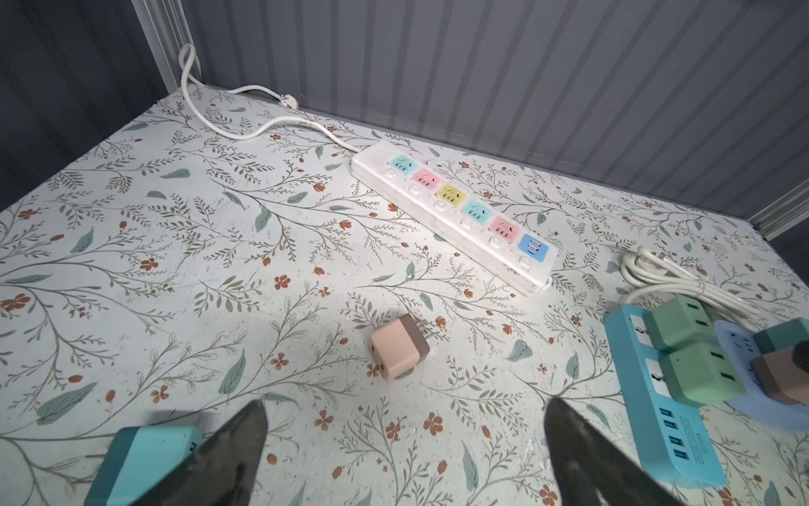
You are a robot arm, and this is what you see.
Q: Horizontally in the photo, is the path from the teal plug at (144,460) to the pink-and-brown plug at (398,346) to the right or to the left?
A: right
Q: If the gripper travels 300 millimeters the way it's pointing, do its fingertips pass the point level with the pink-and-brown plug at (398,346)? Answer yes or no.
A: yes
Q: In this photo, would you say the teal plug at (144,460) is down or up from the pink-and-brown plug at (398,346)?
A: down
Q: Does a forward move of 19 millimeters leave the gripper's fingertips short of the teal plug at (144,460)? Answer yes or no.
A: yes
